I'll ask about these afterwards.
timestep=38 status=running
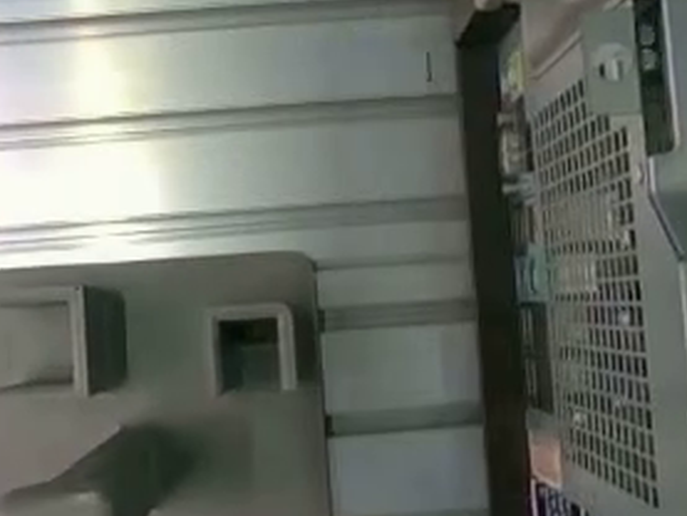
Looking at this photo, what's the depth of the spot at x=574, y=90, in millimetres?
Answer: 275
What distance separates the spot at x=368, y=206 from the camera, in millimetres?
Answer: 374
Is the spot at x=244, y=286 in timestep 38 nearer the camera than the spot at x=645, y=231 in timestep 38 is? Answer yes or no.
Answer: No
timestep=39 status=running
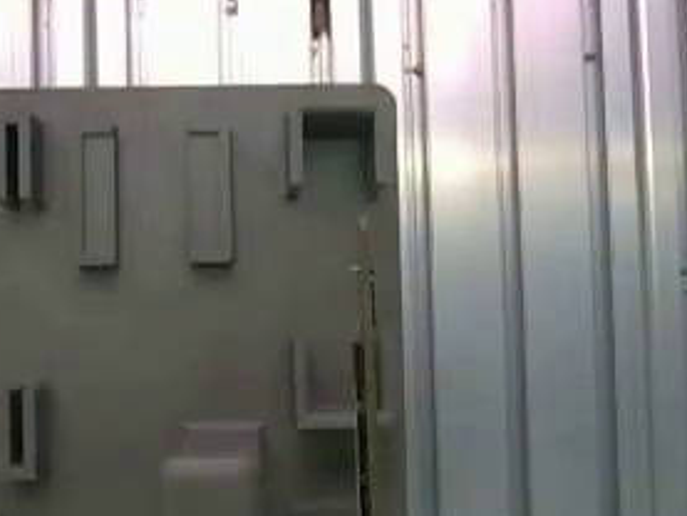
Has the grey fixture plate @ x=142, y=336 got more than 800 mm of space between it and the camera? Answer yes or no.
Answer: No
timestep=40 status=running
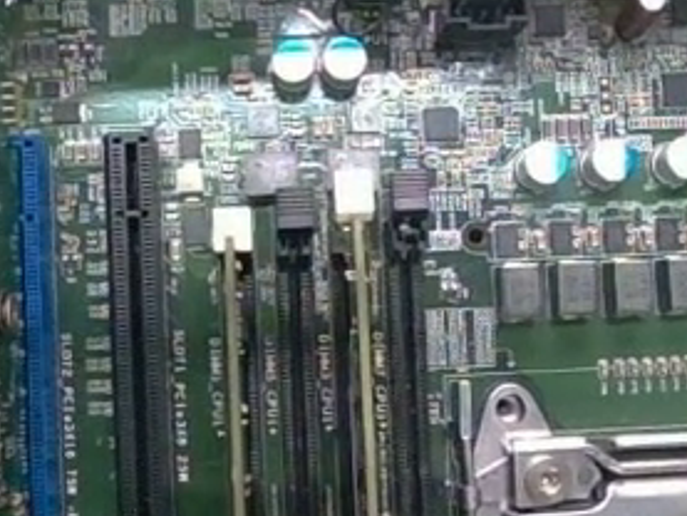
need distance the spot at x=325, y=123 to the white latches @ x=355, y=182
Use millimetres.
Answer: 22
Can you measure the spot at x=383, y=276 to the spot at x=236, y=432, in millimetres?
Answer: 38
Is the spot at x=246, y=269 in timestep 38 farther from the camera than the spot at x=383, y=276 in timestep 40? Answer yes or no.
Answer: Yes
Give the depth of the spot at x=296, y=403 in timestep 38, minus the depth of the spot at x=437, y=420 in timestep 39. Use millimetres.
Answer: -57
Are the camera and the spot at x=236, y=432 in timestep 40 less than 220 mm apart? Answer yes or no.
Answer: Yes
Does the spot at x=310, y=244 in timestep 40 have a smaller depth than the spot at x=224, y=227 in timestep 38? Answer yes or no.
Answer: Yes
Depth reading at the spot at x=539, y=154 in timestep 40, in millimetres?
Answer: 179
